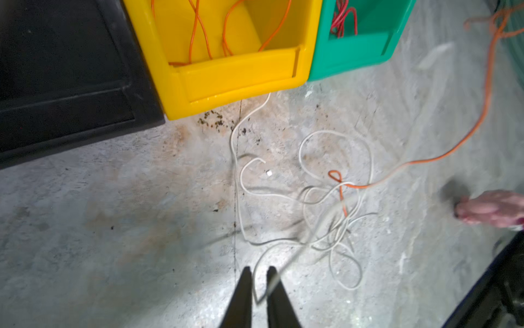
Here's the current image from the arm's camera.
Which way, left or right, should the yellow bin near (197, 87) be dragged across the image to reach the green bin near (353, 51)?
[A] left
[B] right
=> B
Which way, closer to the camera or farther from it, must the green bin near (353, 51) be carried to arrive at the yellow bin near (197, 87)?
[A] farther
[B] closer
=> B
